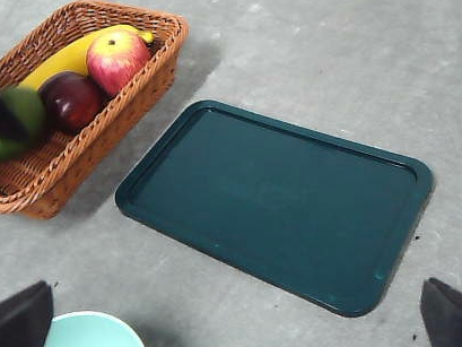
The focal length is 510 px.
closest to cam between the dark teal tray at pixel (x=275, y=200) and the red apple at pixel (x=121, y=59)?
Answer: the dark teal tray
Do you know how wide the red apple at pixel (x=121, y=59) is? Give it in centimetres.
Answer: 7 centimetres
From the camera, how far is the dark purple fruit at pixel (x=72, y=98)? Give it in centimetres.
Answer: 52 centimetres
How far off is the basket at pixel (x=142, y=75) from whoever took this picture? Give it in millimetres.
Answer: 521 millimetres
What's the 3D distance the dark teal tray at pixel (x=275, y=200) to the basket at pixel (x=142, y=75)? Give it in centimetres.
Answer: 19 centimetres
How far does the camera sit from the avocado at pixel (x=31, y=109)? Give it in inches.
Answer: 20 inches
